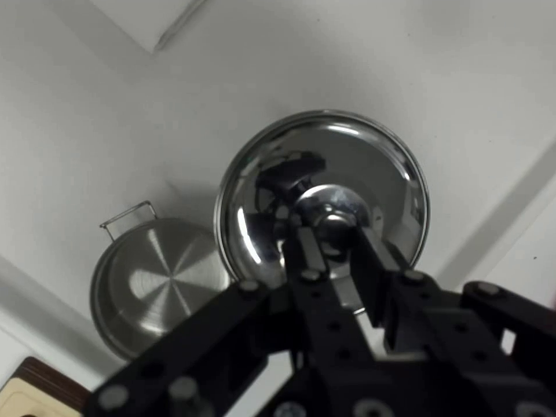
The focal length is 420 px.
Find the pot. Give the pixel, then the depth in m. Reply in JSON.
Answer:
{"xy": [157, 284], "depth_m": 0.296}

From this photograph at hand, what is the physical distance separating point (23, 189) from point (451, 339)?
0.272 meters

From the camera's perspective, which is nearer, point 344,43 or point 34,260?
point 34,260

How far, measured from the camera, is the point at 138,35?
262mm

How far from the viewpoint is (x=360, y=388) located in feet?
0.257

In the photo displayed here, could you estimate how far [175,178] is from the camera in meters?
0.292

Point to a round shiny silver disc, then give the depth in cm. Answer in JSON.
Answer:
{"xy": [348, 157], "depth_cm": 19.2}

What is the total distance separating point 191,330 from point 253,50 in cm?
23.4

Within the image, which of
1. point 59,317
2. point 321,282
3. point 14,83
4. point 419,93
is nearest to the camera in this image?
point 321,282

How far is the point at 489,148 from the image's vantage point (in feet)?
1.143

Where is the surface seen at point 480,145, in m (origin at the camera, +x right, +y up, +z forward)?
(0.161, 0.050, 0.346)

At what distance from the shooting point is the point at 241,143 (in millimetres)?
300

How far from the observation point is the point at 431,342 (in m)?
0.096

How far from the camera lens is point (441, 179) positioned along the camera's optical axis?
342mm

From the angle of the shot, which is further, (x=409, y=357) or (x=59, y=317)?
(x=59, y=317)

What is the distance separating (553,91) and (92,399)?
39.7 cm

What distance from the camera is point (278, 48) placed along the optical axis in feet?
0.969

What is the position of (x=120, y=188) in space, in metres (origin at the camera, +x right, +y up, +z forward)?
(-0.107, 0.014, 0.285)

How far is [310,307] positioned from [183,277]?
0.205 m
